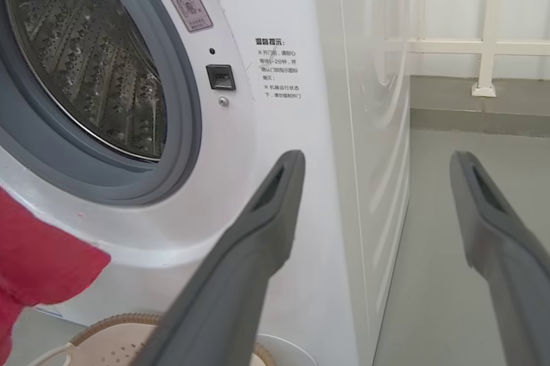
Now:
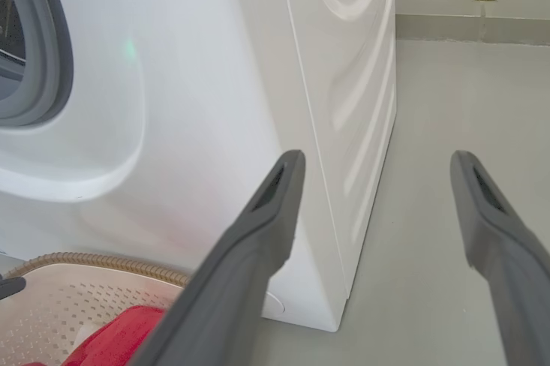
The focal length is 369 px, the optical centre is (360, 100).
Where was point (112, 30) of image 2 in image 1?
[235, 145]
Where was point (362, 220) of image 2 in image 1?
[383, 295]
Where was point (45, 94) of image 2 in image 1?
[166, 182]
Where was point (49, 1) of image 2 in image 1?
[195, 124]
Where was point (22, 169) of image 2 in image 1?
[118, 239]
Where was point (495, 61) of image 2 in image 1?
[497, 151]
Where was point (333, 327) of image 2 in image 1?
out of view
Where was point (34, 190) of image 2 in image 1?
[126, 258]
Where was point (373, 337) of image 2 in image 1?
out of view
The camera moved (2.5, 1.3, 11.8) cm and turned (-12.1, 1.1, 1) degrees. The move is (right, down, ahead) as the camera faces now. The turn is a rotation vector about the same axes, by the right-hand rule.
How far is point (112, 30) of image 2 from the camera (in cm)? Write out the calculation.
Same point in image 1: (235, 145)
Lens distortion: small
Corrected for the turn = (235, 145) rotated by (12.1, -1.1, -1) degrees = (228, 69)
Parallax in x = 228 − 112 = 116 px
Pixels from centre = 228 − 360 = -132 px
Depth = (focal length × move right − pixels from centre × move ahead) ÷ parallax = (369 × 2.5 − (-132) × 11.8) ÷ 116 = (922.5 − (-1557.6)) ÷ 116 = 2480.1 ÷ 116 = 21.4 cm
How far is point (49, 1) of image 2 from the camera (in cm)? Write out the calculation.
Same point in image 1: (195, 124)
Lens distortion: too large to triangulate
Estimated depth ≈ 21.1 cm
